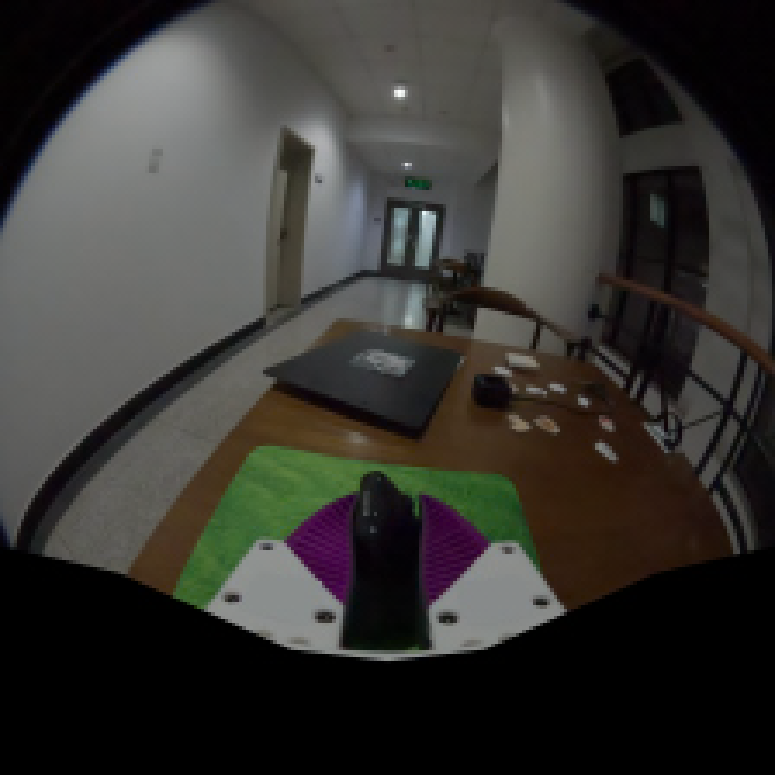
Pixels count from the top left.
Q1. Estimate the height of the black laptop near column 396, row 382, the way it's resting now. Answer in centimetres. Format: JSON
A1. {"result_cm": 1.6}

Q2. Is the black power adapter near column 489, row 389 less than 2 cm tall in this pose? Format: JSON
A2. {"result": false}

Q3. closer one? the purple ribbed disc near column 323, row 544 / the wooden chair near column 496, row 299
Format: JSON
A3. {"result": "purple ribbed disc"}

